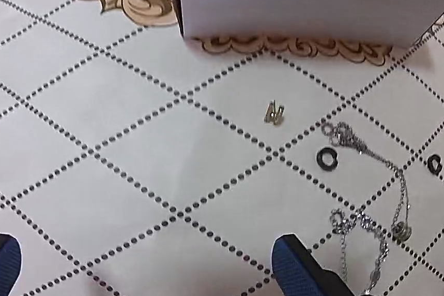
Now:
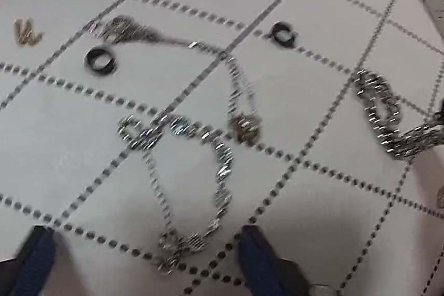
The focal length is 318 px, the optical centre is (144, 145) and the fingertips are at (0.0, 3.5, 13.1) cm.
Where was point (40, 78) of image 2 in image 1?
[281, 159]
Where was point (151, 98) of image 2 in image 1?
[353, 196]
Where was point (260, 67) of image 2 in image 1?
[417, 188]
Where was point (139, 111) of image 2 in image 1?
[345, 205]
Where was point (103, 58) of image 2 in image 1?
[328, 156]
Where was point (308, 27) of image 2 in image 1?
out of view
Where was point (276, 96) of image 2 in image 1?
[421, 212]
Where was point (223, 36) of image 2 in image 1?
[402, 157]
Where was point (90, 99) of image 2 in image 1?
[315, 187]
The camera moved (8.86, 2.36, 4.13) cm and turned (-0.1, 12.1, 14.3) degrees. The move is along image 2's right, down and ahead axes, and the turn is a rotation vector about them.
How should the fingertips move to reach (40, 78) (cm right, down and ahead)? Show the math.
Same point in image 1: (281, 159)
Lens distortion: too large to triangulate
Estimated depth ≈ 14.0 cm
Right of the camera ≈ -4.8 cm
Down from the camera ≈ -3.1 cm
From the fingertips = (right, down, depth) − fingertips = (-4.8, -3.1, 14.0) − (0.0, 3.5, 13.1) = (-4.8, -6.6, 0.9) cm
Would closing now pinch that exact spot? no
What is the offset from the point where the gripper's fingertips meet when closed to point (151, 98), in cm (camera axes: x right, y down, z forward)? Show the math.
Same point in image 1: (353, 196)
Lens distortion: too large to triangulate
Estimated depth ≈ 13.7 cm
Right of the camera = (x − centre x) × depth / focal length = (151 − 144) × 13.7 / 318 = 0.3 cm
Down from the camera = (y − centre y) × depth / focal length = (98 − 145) × 13.7 / 318 = -2.0 cm
From the fingertips = (right, down, depth) − fingertips = (0.3, -2.0, 13.7) − (0.0, 3.5, 13.1) = (0.3, -5.5, 0.6) cm
Would closing now pinch that exact spot? no
